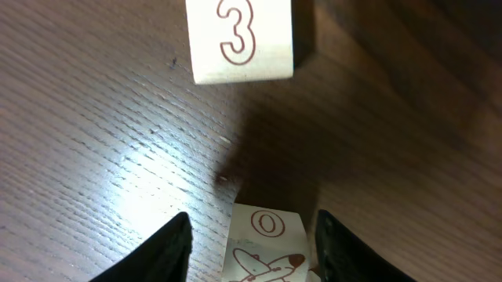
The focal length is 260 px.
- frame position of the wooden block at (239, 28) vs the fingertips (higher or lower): higher
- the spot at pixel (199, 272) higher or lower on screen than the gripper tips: lower
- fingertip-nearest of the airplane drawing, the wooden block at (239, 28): airplane drawing
